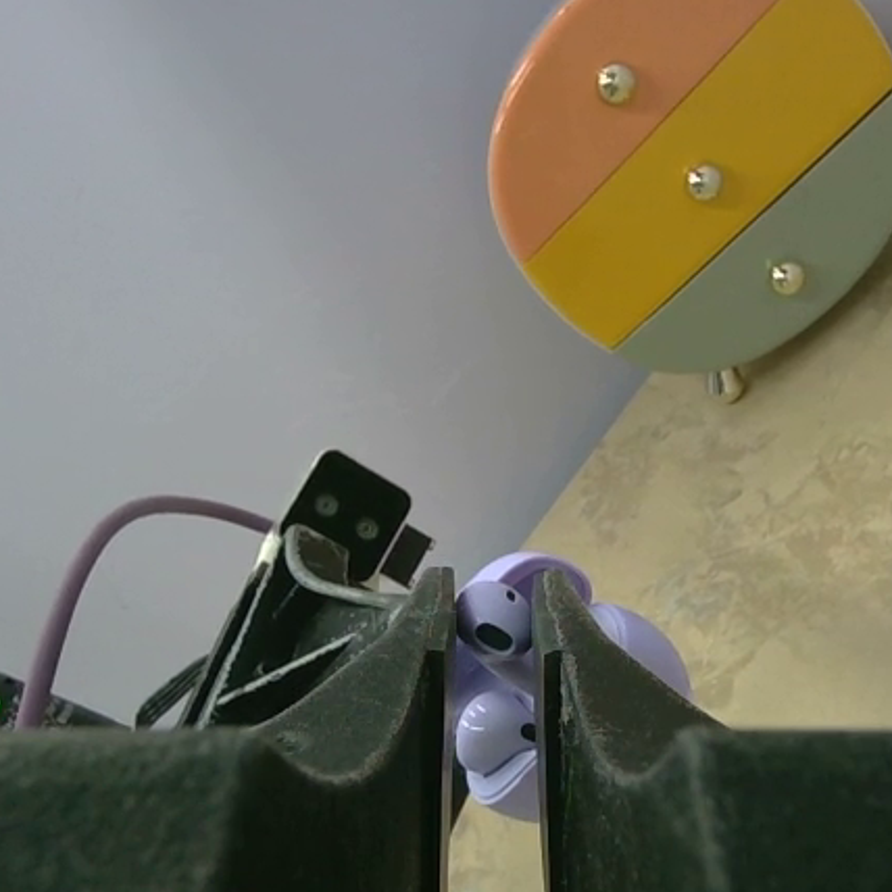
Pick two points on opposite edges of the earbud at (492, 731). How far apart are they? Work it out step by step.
Physical span ≈ 1.3 cm
Endpoints: (475, 699), (508, 760)
Span in pixels = √((508 − 475)² + (760 − 699)²) = 69 px
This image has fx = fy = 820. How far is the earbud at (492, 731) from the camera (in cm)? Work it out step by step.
Distance = focal length × physical span / span in pixels = 820 × 1.3 / 69 = 15.4 cm
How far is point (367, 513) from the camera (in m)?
0.317
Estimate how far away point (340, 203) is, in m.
0.634
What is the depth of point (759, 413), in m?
0.534
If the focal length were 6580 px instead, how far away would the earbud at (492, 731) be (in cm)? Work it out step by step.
Distance = focal length × physical span / span in pixels = 6580 × 1.3 / 69 = 124.0 cm
